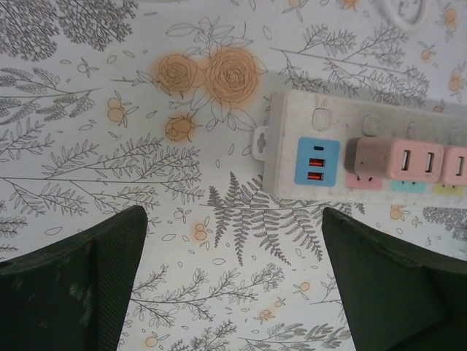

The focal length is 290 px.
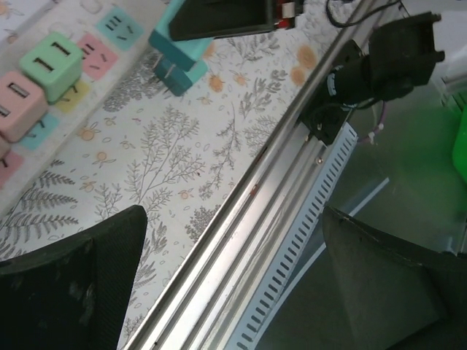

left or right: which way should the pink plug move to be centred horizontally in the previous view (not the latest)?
Left.
